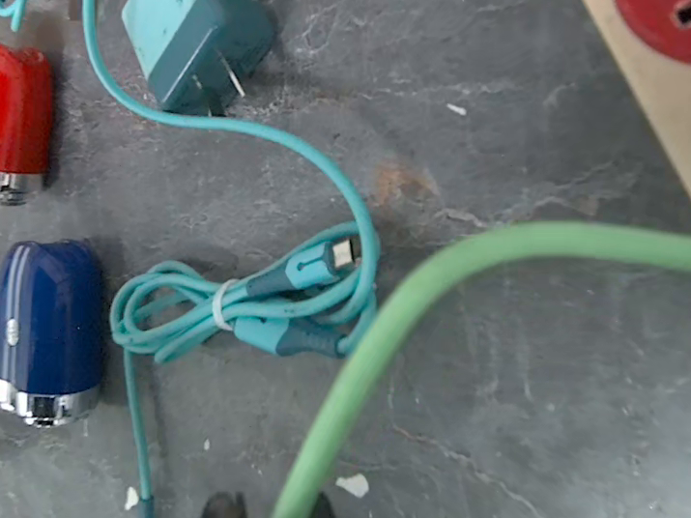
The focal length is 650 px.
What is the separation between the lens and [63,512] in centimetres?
30.6

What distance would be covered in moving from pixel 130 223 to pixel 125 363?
2.05 inches

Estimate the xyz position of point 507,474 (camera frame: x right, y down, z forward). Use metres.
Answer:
(0.038, 0.047, 0.173)

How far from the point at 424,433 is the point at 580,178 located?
75 millimetres

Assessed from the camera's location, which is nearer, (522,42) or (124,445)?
(522,42)

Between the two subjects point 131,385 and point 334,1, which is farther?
point 131,385

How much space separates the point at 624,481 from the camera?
0.16 m

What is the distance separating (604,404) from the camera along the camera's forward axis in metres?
0.16

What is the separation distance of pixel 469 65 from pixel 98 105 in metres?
0.18

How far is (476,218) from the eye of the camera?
0.560 feet

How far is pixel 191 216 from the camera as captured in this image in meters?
0.24

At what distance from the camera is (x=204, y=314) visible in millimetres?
205

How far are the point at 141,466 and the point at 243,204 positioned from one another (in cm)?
10.6

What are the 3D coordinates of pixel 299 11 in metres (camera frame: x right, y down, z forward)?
(-0.015, -0.074, 0.199)

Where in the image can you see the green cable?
(612, 243)

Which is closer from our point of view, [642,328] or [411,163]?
[642,328]

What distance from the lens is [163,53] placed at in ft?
0.65

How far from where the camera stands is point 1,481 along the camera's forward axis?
34.5 cm

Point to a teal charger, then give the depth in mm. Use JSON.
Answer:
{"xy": [196, 30], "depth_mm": 189}
